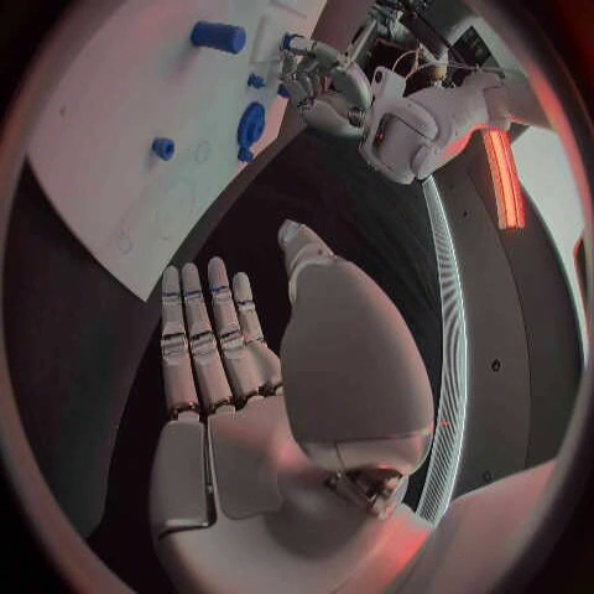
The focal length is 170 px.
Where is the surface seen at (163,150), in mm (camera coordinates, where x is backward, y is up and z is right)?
(-83, 86, -94)

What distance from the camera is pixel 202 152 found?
6.07 inches

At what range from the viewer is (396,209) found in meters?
1.17

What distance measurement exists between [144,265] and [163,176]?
0.270 feet

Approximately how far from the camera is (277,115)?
0.27 m

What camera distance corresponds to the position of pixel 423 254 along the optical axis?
3.823ft

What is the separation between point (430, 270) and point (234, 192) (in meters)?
1.55

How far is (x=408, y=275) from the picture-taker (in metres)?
0.99

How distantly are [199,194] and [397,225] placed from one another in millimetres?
1352

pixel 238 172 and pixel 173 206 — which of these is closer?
pixel 173 206

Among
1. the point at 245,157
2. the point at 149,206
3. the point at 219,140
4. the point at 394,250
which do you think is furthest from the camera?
the point at 394,250

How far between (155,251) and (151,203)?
0.177 feet

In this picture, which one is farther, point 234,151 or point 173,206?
point 234,151

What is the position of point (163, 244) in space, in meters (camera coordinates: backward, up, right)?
(-0.168, 0.052, -0.159)

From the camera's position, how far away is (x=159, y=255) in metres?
0.17

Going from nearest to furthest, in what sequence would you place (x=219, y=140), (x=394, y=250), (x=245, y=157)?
(x=219, y=140) < (x=245, y=157) < (x=394, y=250)

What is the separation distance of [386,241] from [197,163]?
3.674 ft

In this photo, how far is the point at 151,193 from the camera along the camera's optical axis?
11.3 cm

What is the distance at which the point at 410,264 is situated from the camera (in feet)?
3.39

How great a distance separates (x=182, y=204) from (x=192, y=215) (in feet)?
0.12

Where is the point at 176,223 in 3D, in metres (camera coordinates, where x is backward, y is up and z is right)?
(-0.176, 0.075, -0.148)

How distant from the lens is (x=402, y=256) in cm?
101.6

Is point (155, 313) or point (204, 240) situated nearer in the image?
point (155, 313)
